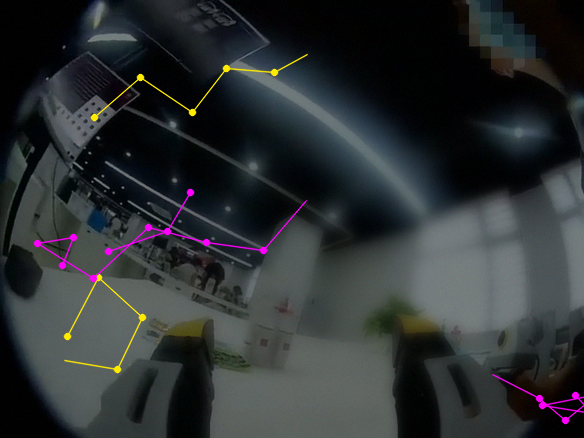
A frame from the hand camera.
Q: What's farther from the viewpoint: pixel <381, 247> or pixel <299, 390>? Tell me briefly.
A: Pixel <381, 247> is deeper.
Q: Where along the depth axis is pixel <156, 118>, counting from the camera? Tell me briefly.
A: Somewhere near 2.06 metres.
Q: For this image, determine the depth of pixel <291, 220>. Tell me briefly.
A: The depth is 3.19 metres.
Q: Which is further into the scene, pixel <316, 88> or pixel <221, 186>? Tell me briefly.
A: Farther: pixel <221, 186>
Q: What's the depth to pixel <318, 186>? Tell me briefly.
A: About 2.64 metres.
